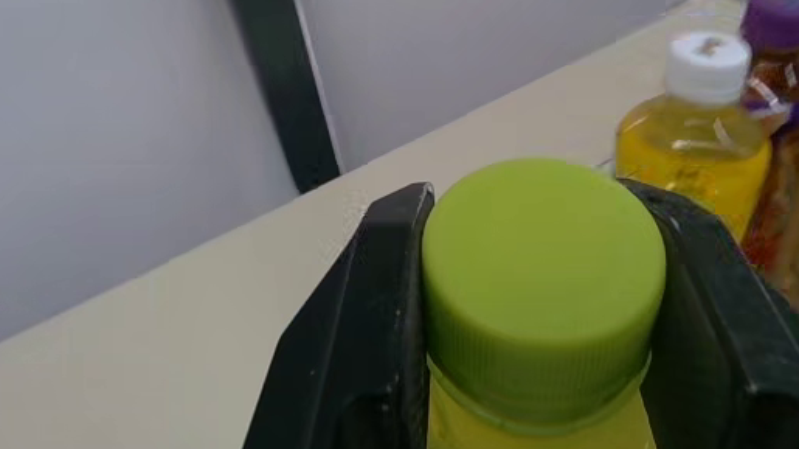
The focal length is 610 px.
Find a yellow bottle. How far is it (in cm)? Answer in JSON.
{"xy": [692, 143], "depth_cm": 24.4}
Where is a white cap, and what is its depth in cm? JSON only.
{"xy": [706, 61], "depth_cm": 23.1}
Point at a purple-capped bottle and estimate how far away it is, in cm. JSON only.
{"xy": [785, 93], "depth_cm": 27.2}
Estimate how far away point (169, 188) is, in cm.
70.4
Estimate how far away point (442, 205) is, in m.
0.08
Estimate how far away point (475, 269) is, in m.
0.07
